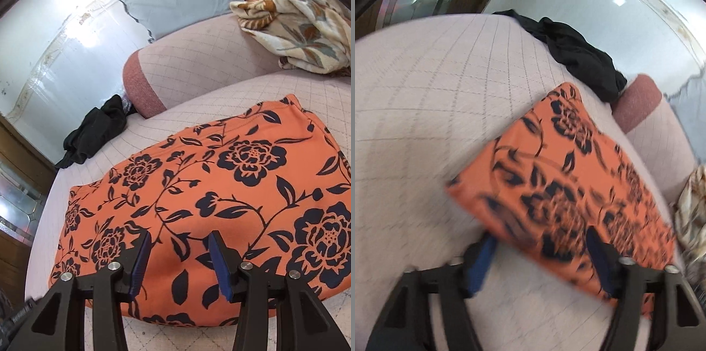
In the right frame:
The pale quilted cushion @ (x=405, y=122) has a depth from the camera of 9.9 cm.
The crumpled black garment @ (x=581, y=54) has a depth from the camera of 29.7 cm.
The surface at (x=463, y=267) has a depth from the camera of 6.8 cm.
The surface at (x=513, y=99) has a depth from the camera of 17.7 cm.
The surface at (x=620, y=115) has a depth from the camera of 41.5 cm.
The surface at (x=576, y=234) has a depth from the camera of 12.1 cm.
